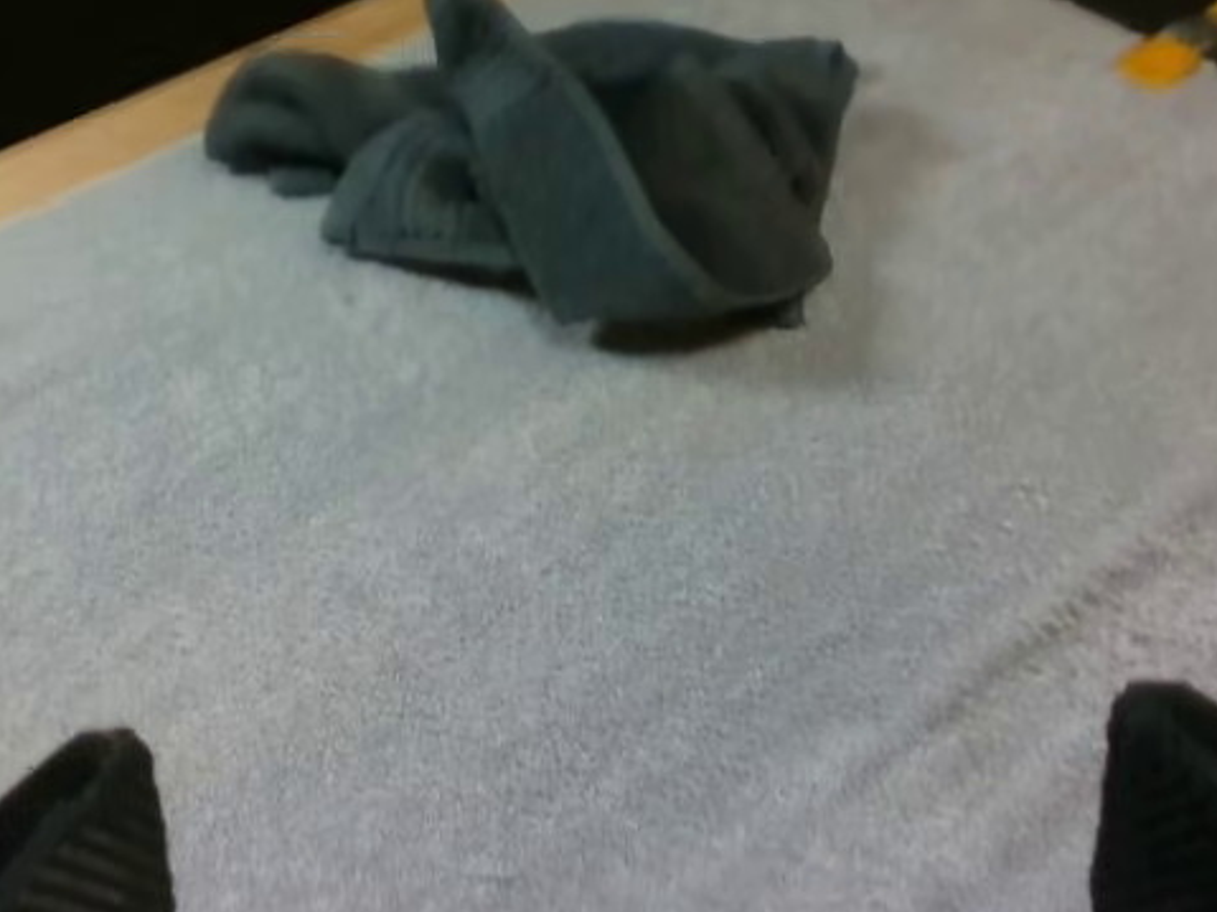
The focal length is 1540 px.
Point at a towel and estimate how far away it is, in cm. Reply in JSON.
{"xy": [501, 163], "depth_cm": 52.6}
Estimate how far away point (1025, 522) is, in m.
0.483
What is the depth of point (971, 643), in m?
0.447
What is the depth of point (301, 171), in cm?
58.9
